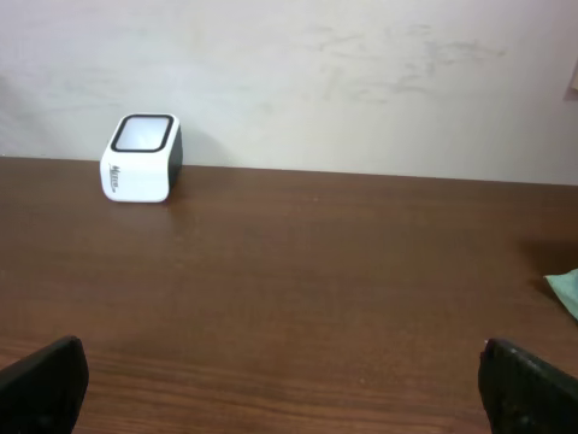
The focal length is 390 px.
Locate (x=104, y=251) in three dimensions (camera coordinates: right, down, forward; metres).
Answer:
(-0.203, 0.038, 0.422)

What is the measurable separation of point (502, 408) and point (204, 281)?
0.323m

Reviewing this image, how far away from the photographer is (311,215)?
504 millimetres

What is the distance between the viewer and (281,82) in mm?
575

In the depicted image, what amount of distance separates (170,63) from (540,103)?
1.756 ft

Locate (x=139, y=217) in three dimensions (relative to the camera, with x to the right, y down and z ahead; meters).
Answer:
(-0.189, 0.001, 0.486)

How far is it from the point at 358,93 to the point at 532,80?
0.778 feet

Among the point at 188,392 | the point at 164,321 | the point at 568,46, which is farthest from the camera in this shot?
the point at 568,46

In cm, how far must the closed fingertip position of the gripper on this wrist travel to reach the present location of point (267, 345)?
23.1

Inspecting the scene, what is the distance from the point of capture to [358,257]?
16.75 inches

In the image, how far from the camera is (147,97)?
0.601 m

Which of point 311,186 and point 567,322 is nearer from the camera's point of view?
point 567,322

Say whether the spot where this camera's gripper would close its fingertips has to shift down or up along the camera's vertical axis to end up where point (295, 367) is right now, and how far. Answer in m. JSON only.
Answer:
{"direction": "down", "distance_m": 0.079}

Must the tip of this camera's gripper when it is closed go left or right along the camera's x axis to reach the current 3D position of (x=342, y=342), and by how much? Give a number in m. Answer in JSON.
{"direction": "right", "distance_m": 0.046}

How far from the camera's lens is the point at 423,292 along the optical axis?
0.376 metres

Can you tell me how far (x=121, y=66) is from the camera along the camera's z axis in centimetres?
58.2

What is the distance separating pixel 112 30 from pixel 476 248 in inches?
22.50

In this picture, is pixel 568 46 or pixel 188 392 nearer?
pixel 188 392

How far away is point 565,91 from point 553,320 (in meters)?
0.362

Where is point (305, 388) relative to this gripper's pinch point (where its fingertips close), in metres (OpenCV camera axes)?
(0.014, 0.089, 0.186)

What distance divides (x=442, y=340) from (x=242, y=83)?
441 millimetres

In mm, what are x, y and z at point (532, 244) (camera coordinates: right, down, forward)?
(282, 31, 457)

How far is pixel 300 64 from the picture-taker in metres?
0.562

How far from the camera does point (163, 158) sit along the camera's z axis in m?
0.505

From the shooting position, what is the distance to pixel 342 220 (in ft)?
1.619

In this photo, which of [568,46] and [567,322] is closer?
[567,322]

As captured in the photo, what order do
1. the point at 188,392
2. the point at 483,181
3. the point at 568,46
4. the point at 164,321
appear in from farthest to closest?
the point at 483,181, the point at 568,46, the point at 164,321, the point at 188,392
